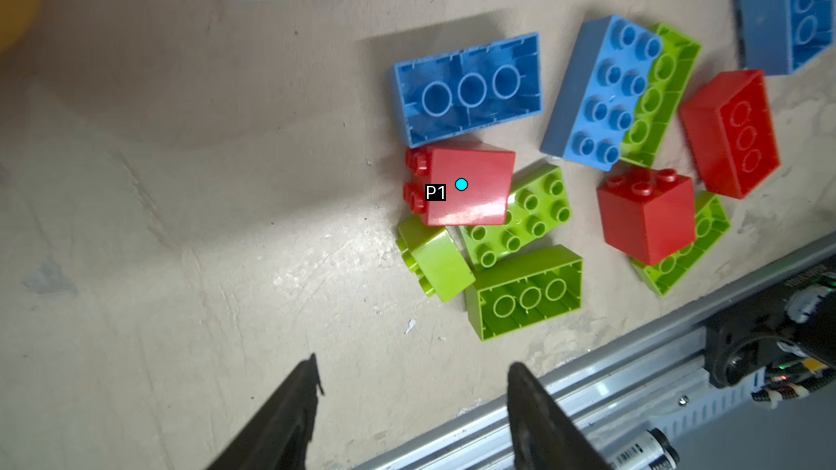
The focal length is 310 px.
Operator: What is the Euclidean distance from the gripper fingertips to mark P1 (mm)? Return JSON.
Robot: {"value_mm": 73}
